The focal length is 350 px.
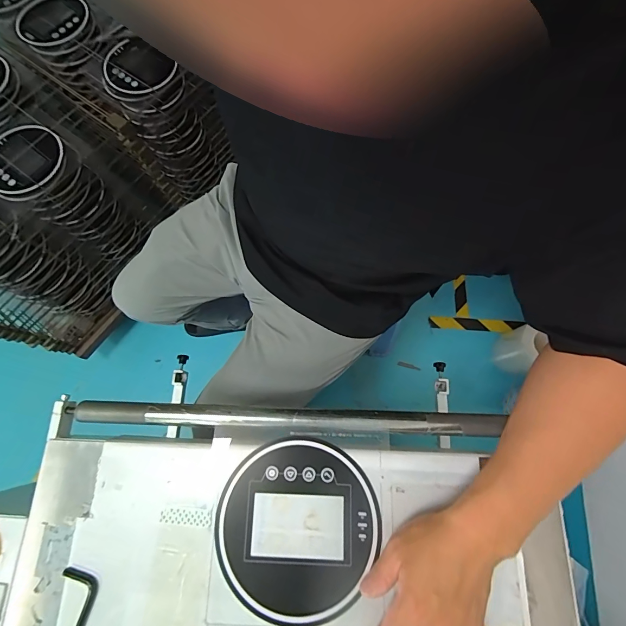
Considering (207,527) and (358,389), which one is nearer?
(207,527)

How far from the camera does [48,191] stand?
0.699 metres

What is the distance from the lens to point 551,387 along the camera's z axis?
30.9 cm

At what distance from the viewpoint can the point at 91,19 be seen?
0.764 meters

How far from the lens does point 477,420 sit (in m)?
0.402

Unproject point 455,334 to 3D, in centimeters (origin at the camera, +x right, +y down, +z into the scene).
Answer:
(45.7, 6.4, 113.5)

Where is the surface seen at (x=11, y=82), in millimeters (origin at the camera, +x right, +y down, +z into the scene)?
(-665, -509, 743)

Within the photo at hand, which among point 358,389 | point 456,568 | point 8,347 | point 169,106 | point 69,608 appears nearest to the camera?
point 456,568

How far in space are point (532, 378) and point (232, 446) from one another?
1.034 ft

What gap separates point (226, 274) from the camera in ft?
1.900

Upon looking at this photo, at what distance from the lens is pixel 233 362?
0.574 m

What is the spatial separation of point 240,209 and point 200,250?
108 mm

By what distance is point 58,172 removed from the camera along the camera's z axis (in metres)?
0.709

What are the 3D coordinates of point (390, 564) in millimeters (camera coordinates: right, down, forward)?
(73, 234, 344)

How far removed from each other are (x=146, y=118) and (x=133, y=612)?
0.834 metres

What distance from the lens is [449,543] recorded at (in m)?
0.321

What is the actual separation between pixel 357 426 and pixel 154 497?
232mm

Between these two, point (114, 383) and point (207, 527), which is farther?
point (114, 383)

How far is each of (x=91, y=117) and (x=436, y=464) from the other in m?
0.962

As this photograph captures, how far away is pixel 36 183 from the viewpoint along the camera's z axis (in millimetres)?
683

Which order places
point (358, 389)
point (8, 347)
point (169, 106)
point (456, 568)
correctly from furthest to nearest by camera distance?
point (8, 347), point (358, 389), point (169, 106), point (456, 568)

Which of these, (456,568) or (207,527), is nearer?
(456,568)

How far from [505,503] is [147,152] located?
0.903 metres
